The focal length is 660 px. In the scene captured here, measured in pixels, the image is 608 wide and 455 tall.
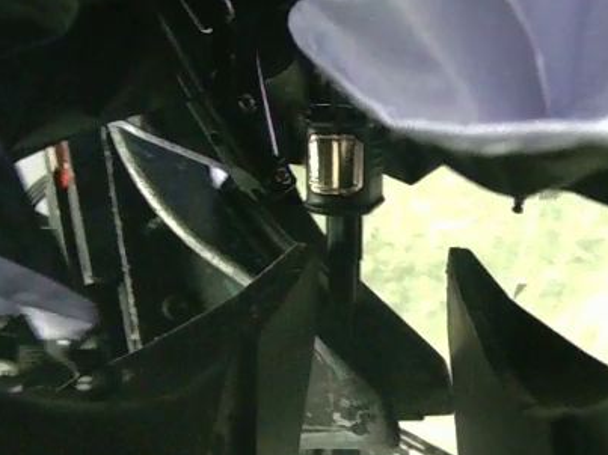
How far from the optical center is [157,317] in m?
0.187

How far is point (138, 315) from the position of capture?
7.34 inches

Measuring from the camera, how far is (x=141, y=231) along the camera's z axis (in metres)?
0.190

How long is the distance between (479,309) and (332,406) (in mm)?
57

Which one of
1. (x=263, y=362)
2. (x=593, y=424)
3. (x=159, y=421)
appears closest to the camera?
(x=593, y=424)

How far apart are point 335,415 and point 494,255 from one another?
371 mm

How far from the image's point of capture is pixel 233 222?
180 mm

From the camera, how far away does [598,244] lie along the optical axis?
418 mm

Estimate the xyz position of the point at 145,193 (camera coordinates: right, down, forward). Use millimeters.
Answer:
(-41, -9, 183)

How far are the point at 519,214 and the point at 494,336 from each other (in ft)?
1.350

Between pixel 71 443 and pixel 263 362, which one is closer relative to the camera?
pixel 71 443

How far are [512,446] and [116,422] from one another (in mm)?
33

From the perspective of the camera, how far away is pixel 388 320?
15.5 centimetres

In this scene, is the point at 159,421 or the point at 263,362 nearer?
the point at 159,421

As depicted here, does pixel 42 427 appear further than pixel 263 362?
No

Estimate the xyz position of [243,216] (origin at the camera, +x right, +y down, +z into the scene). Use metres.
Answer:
(-0.015, -0.003, 0.182)

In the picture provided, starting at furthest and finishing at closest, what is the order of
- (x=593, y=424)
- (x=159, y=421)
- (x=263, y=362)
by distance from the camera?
(x=263, y=362) → (x=159, y=421) → (x=593, y=424)

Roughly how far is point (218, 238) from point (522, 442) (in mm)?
130

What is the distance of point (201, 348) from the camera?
3.60 inches

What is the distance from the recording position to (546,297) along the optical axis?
441 mm

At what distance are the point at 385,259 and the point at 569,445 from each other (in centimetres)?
55.2

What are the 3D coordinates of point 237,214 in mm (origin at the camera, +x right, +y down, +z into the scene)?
(-17, -4, 182)

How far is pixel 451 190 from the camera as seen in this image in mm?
548
